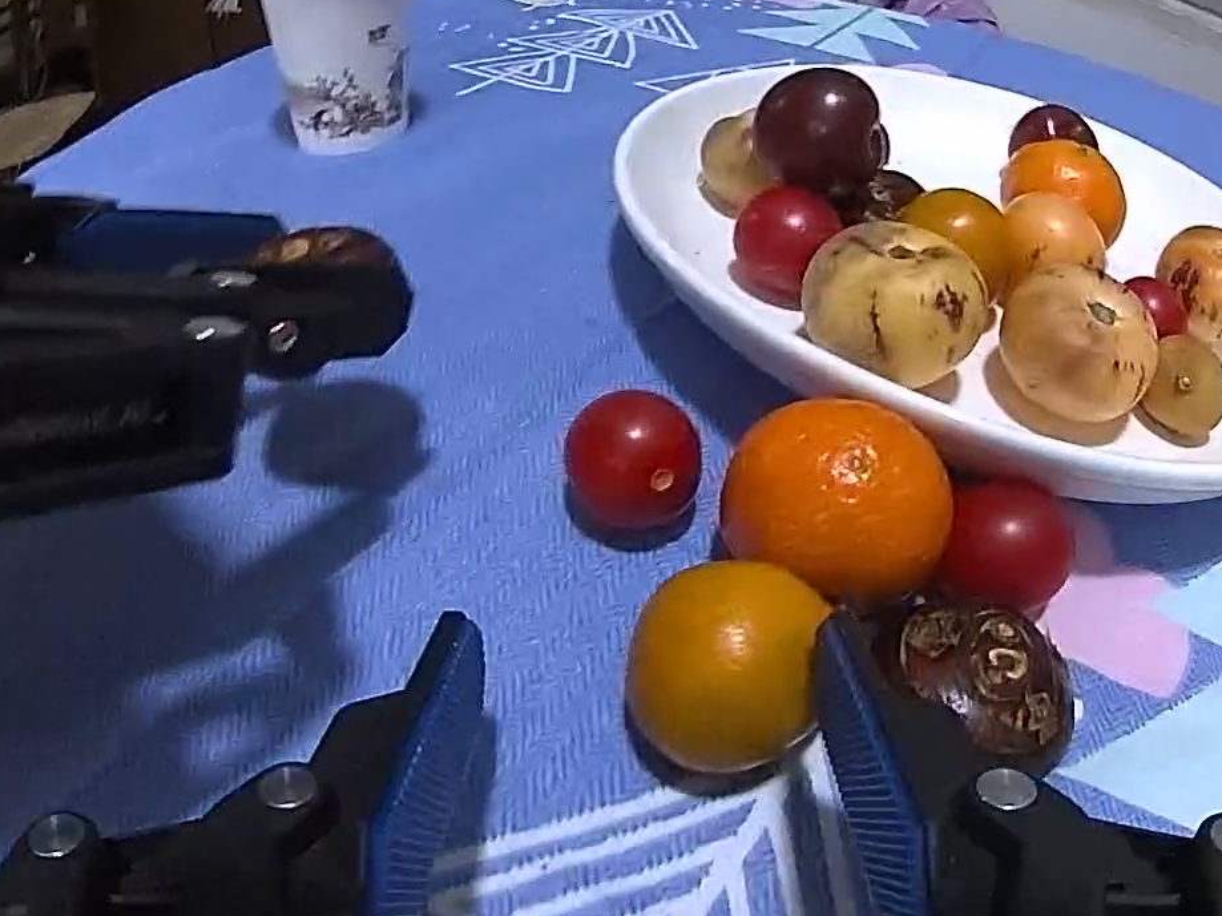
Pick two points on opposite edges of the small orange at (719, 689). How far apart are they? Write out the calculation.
True span ≈ 3.6 cm
Endpoints: (703, 775), (743, 563)
Span in pixels = √((743 − 703)² + (775 − 563)²) = 216 px
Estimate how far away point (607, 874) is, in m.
0.126
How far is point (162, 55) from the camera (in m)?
1.293
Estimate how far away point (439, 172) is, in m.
0.312
